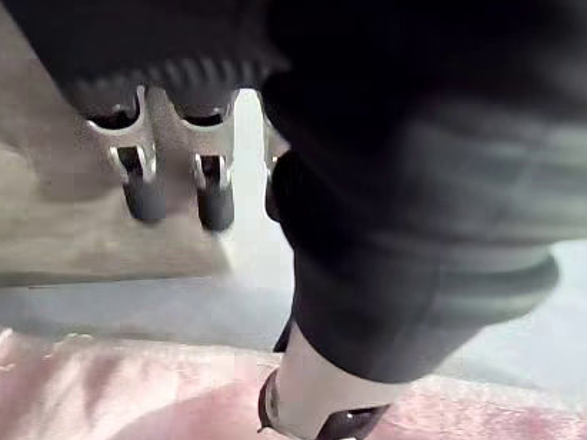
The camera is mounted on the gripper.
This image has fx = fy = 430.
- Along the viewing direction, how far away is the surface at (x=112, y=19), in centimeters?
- Roughly 6.7 cm from the viewpoint.
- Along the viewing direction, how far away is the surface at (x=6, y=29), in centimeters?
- Roughly 9.3 cm from the viewpoint.
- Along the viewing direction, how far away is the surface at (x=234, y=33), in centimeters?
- Roughly 6.7 cm from the viewpoint.
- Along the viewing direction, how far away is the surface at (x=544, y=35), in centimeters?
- Roughly 4.6 cm from the viewpoint.
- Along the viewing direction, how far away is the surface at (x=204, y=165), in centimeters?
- Roughly 14.6 cm from the viewpoint.
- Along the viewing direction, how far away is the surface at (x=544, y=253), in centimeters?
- Roughly 6.9 cm from the viewpoint.
